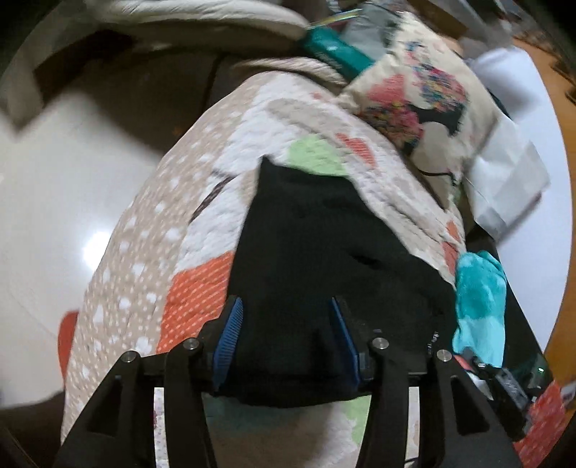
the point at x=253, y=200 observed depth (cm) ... 19.9
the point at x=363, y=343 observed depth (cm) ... 7.6
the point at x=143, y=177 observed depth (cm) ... 48.7
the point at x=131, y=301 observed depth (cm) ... 13.5
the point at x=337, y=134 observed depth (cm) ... 31.8
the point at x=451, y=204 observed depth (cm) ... 50.9
